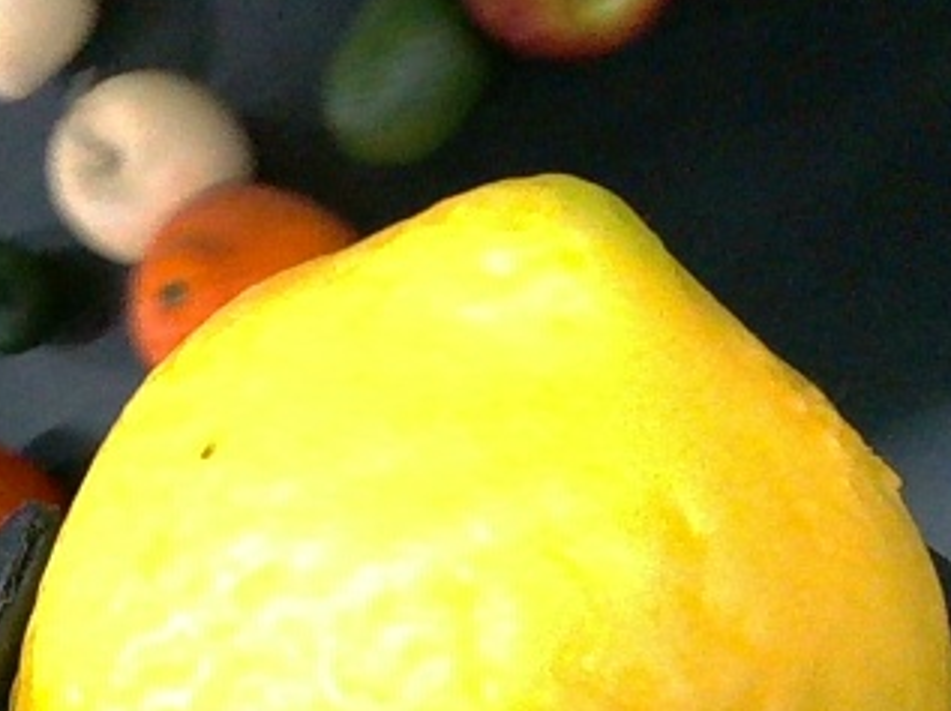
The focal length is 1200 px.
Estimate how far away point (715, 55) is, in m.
0.428
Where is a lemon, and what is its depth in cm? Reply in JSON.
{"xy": [487, 601], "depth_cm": 6.3}
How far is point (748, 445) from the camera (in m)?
0.070
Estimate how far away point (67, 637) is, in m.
0.073
